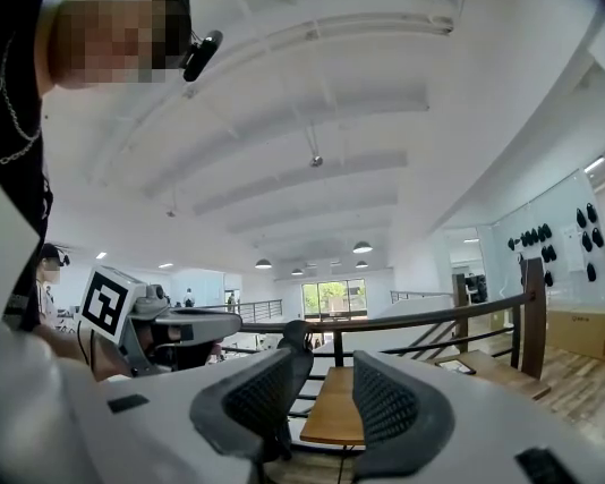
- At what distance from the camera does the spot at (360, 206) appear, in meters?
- About 4.49 m.
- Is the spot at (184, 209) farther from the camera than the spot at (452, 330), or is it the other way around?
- The spot at (184, 209).
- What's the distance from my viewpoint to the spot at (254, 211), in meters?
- About 4.80 m.
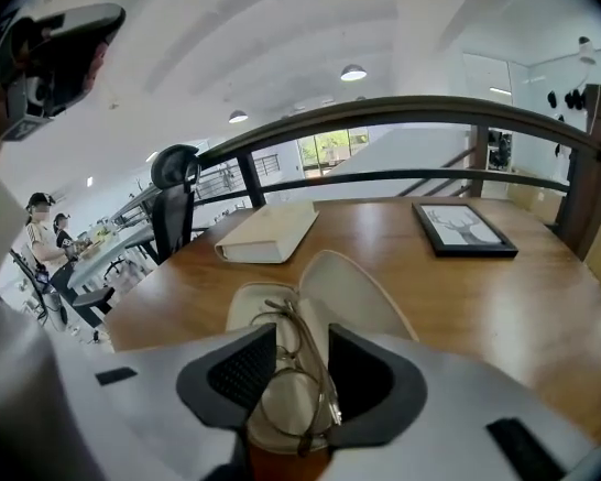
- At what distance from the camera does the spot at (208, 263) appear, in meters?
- About 0.34 m.
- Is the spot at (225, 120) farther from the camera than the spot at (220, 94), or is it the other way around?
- The spot at (225, 120).
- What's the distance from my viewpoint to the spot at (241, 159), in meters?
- About 0.62 m.
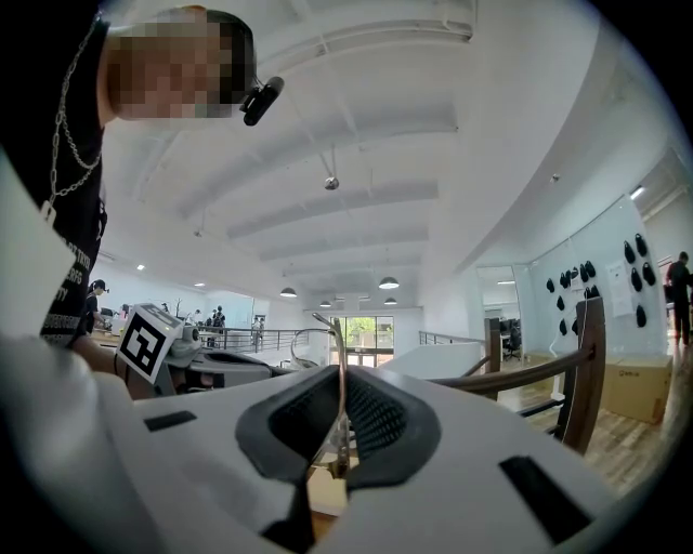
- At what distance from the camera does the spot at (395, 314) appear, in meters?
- About 6.18 m.
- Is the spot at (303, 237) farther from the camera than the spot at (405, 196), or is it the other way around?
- The spot at (303, 237).
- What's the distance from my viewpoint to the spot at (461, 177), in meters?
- About 1.67 m.
